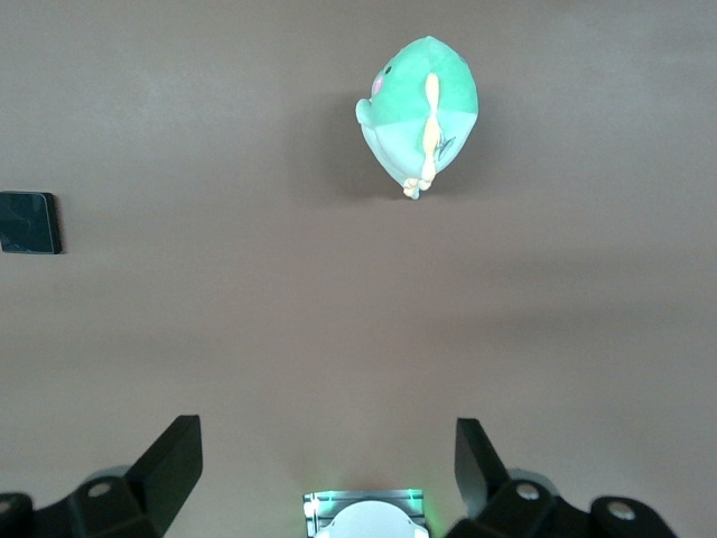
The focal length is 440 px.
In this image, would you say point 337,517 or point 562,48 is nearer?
point 562,48

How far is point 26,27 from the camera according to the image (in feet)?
1.762

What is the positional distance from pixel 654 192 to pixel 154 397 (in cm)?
78.3

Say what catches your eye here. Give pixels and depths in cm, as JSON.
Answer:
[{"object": "phone", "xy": [28, 223], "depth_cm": 58.6}]

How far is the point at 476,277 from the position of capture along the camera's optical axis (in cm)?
61.4

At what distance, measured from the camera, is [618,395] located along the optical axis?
25.93 inches

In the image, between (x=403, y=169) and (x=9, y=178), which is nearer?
(x=403, y=169)

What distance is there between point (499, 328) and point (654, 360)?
244 millimetres

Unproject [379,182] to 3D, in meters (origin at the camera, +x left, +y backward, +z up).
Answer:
(-0.024, -0.582, 0.119)

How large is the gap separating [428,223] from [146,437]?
553 mm

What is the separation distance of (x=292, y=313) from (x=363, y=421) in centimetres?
20.7

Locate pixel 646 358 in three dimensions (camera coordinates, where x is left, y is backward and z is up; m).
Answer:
(-0.427, -0.642, -0.131)

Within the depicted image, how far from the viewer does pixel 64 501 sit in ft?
0.344

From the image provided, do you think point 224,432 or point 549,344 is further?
point 224,432

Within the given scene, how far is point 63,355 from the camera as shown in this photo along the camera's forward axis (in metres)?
0.649

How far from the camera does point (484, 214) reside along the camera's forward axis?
1.940 ft

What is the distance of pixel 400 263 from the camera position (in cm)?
61.0

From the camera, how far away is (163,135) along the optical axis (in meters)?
0.568
